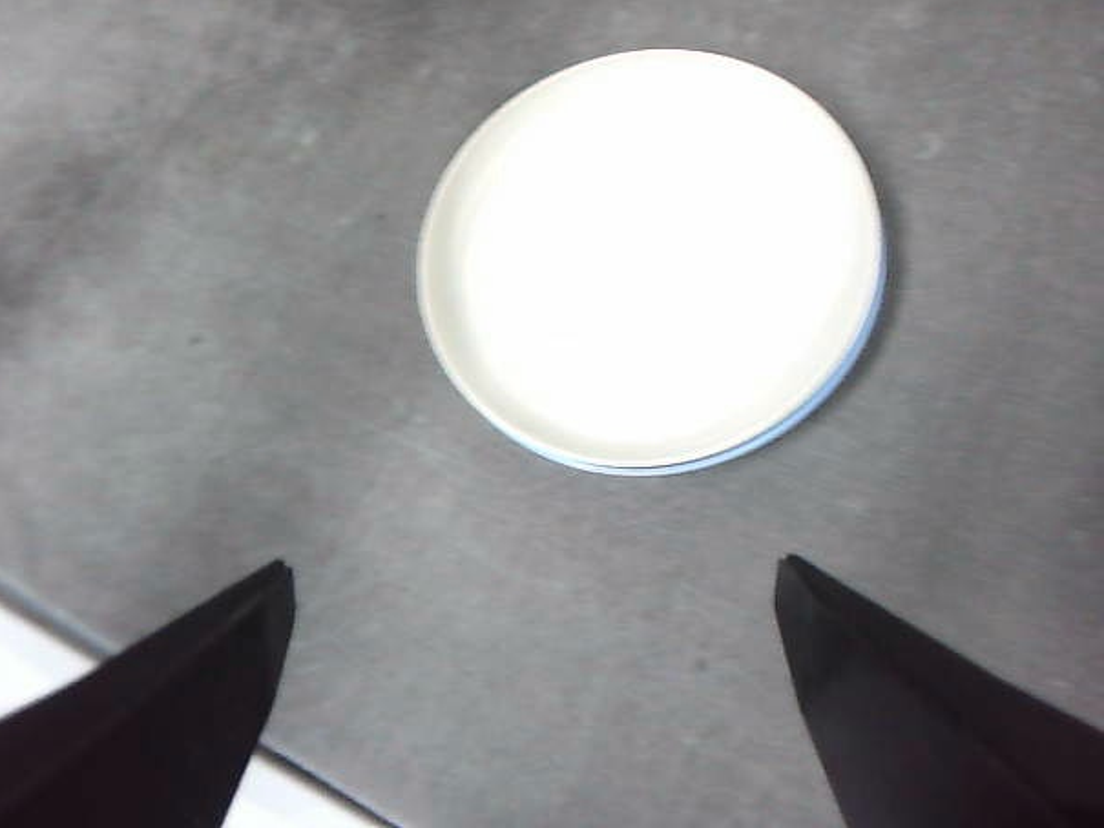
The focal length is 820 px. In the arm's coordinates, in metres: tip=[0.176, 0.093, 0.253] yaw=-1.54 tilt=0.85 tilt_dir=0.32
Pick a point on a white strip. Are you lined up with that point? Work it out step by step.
White strip: at (8, 684)
Where the gripper would land if lowered straight down: (708, 703)
Offset right in the picture ≈ -0.334 m
Offset up in the picture ≈ 0.009 m
Picture right, in the arm's axes = (cos(yaw), sin(yaw)) = (cos(-1.54), sin(-1.54)) = (0.031, -1.000)
Picture up, in the arm's axes = (-sin(yaw), cos(yaw)) = (1.000, 0.031)
Move = offset right × picture right + offset up × picture up = -0.334 × (0.031, -1.000) + 0.009 × (1.000, 0.031) = (-0.001, 0.334) m
New position = tip + move = (0.176, 0.093) + (-0.001, 0.334) = (0.175, 0.427) m
Distance to move = √((-0.001)² + 0.334²) = 0.334 m
Lined up (within 0.02 m)? 0.334 ≥ 0.02, so no
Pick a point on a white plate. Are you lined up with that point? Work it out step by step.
White plate: at (646, 256)
Where the gripper would land if lowered straight down: (708, 703)
Offset right in the picture ≈ -0.013 m
Offset up in the picture ≈ 0.201 m
Picture right, in the arm's axes = (cos(yaw), sin(yaw)) = (cos(-1.54), sin(-1.54)) = (0.031, -1.000)
Picture up, in the arm's axes = (-sin(yaw), cos(yaw)) = (1.000, 0.031)
Move = offset right × picture right + offset up × picture up = -0.013 × (0.031, -1.000) + 0.201 × (1.000, 0.031) = (0.201, 0.019) m
New position = tip + move = (0.176, 0.093) + (0.201, 0.019) = (0.377, 0.112) m
Distance to move = √(0.201² + 0.019²) = 0.202 m
Lined up (within 0.02 m)? 0.202 ≥ 0.02, so no
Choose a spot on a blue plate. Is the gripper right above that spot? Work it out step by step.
Blue plate: at (847, 363)
Where the gripper would land if lowered straight down: (708, 703)
Offset right in the picture ≈ 0.069 m
Offset up in the picture ≈ 0.129 m
Picture right, in the arm's axes = (cos(yaw), sin(yaw)) = (cos(-1.54), sin(-1.54)) = (0.031, -1.000)
Picture up, in the arm's axes = (-sin(yaw), cos(yaw)) = (1.000, 0.031)
Move = offset right × picture right + offset up × picture up = 0.069 × (0.031, -1.000) + 0.129 × (1.000, 0.031) = (0.131, -0.065) m
New position = tip + move = (0.176, 0.093) + (0.131, -0.065) = (0.307, 0.028) m
Distance to move = √(0.131² + (-0.065)²) = 0.146 m
Lined up (within 0.02 m)? 0.146 ≥ 0.02, so no
